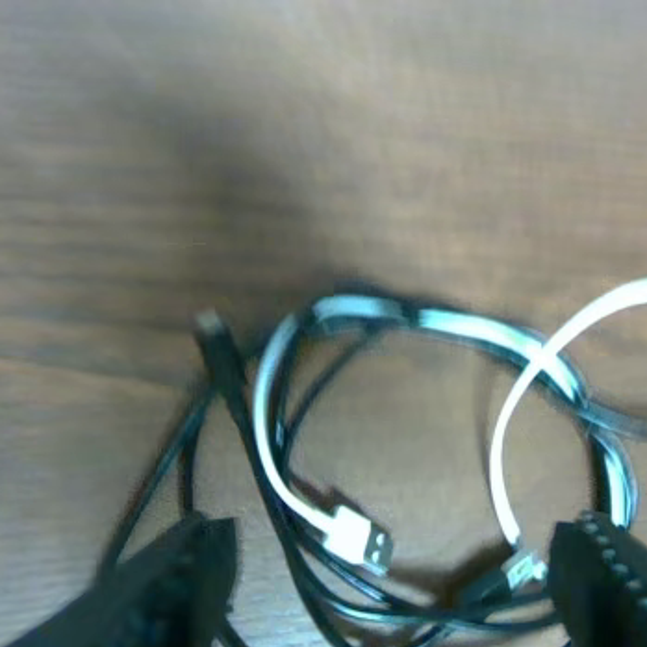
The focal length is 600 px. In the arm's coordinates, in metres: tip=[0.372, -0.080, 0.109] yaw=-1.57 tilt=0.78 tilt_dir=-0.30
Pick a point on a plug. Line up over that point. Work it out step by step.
Plug: at (358, 540)
Going straight down, the gripper lands at: (294, 524)
Offset right in the picture ≈ 0.022 m
Offset up in the picture ≈ -0.006 m
Picture right, in the arm's axes = (cos(yaw), sin(yaw)) = (cos(-1.57), sin(-1.57)) = (0.001, -1.000)
Picture up, in the arm's axes = (-sin(yaw), cos(yaw)) = (1.000, 0.001)
Move = offset right × picture right + offset up × picture up = 0.022 × (0.001, -1.000) + (-0.006) × (1.000, 0.001) = (-0.006, -0.022) m
Goal = tip + move = (0.372, -0.080) + (-0.006, -0.022) = (0.366, -0.102) m
Distance to move = √((-0.006)² + (-0.022)²) = 0.023 m
Already lined up (within 0.02 m)? 0.023 ≥ 0.02, so no
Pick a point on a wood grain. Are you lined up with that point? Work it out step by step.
Wood grain: at (93, 167)
Going straight down, the gripper lands at: (294, 524)
Offset right in the picture ≈ -0.080 m
Offset up in the picture ≈ 0.123 m
Picture right, in the arm's axes = (cos(yaw), sin(yaw)) = (cos(-1.57), sin(-1.57)) = (0.001, -1.000)
Picture up, in the arm's axes = (-sin(yaw), cos(yaw)) = (1.000, 0.001)
Move = offset right × picture right + offset up × picture up = -0.080 × (0.001, -1.000) + 0.123 × (1.000, 0.001) = (0.123, 0.080) m
Goal = tip + move = (0.372, -0.080) + (0.123, 0.080) = (0.495, 0.000) m
Distance to move = √(0.123² + 0.080²) = 0.147 m
Lined up (within 0.02 m)? 0.147 ≥ 0.02, so no
